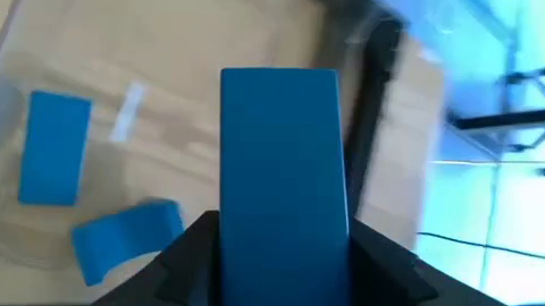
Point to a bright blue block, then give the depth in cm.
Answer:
(281, 187), 8.3 cm

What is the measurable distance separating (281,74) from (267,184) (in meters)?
0.028

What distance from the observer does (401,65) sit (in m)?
0.352

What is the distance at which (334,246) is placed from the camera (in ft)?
0.268

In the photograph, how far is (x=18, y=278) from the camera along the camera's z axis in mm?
192

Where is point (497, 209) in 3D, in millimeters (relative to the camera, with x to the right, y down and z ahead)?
(1006, 254, 1693)

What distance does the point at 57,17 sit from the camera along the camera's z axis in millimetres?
210

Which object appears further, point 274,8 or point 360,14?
point 360,14

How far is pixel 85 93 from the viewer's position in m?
0.216

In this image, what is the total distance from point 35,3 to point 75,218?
13.0 cm

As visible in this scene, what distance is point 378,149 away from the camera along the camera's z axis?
0.332 meters

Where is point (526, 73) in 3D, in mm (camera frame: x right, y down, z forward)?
(1209, -382, 1836)

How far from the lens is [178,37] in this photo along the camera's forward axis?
24.9 cm

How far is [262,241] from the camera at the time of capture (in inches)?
3.14

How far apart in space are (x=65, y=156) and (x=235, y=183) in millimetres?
154

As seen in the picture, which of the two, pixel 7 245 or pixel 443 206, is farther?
pixel 443 206

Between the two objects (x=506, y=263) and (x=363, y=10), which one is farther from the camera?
(x=506, y=263)

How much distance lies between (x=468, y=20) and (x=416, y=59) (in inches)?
59.08
